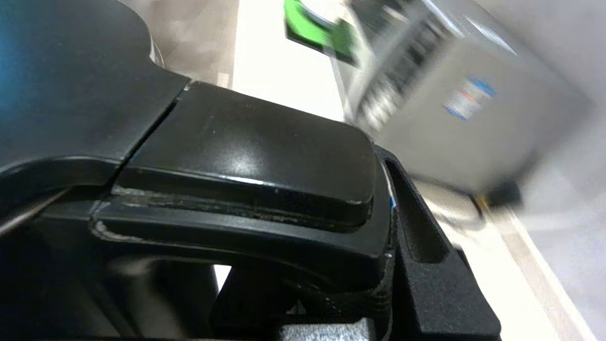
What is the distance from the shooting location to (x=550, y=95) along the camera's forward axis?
1.774 ft

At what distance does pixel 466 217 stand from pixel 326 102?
0.39 m

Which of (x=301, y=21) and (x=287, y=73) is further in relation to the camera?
(x=301, y=21)

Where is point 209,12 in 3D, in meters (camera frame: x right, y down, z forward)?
(-0.398, -0.672, 1.415)

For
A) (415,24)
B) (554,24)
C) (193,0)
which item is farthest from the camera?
(193,0)

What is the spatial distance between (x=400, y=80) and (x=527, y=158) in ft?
1.13

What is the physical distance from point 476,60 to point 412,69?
0.09 meters

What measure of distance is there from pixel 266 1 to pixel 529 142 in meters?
0.79

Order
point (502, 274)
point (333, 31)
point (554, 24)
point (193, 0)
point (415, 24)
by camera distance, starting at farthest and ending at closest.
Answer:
point (193, 0), point (333, 31), point (554, 24), point (502, 274), point (415, 24)

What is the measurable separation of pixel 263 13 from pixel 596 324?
991 mm

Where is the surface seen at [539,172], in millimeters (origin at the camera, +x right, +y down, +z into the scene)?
(497, 4, 668)

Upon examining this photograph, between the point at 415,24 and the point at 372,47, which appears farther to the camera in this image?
the point at 372,47

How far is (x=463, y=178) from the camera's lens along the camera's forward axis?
0.69 m

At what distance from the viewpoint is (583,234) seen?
57.5 cm

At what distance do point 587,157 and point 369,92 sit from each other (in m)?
0.43

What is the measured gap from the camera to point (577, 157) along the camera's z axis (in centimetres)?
60.9

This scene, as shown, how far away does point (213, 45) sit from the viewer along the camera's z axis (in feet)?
4.99

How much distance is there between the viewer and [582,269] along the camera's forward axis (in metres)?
0.56

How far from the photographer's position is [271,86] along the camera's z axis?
0.70 metres

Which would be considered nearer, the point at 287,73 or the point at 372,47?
the point at 372,47

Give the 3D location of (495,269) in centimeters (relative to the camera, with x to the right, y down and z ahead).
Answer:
(37.4, 19.1, 62.1)

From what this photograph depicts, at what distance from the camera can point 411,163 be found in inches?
25.25

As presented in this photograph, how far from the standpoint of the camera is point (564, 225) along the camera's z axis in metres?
0.60
